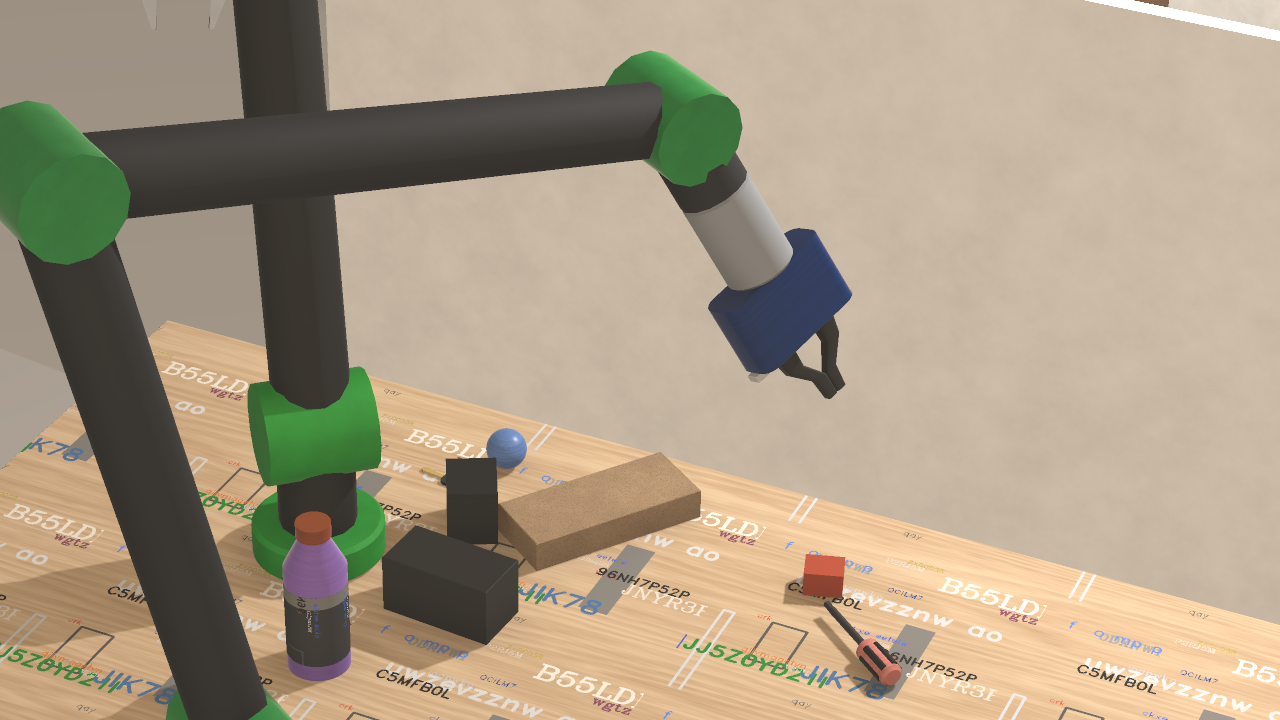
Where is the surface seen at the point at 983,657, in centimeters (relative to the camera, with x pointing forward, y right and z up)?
(268.7, 29.4, -25.5)

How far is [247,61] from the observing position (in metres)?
2.58

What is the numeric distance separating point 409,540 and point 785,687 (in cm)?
35.1

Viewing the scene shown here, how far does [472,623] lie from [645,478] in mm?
252

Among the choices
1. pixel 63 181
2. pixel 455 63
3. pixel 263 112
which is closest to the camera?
pixel 63 181

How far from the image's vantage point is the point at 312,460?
2694 millimetres

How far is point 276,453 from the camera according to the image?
267.9cm

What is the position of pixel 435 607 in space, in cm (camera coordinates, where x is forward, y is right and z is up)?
(269.5, -17.6, -21.2)

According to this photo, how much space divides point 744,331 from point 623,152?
0.634 feet

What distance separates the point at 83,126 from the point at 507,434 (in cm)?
261.0

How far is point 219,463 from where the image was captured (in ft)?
9.55

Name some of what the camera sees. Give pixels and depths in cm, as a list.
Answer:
- block [472,500]: 278.5 cm
- box [598,510]: 280.7 cm

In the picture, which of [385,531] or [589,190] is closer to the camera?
[385,531]

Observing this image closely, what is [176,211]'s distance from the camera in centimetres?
207.7

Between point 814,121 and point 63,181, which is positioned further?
point 814,121

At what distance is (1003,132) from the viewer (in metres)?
3.02

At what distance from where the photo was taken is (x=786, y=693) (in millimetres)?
2641

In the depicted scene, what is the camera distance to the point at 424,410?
299.1 centimetres
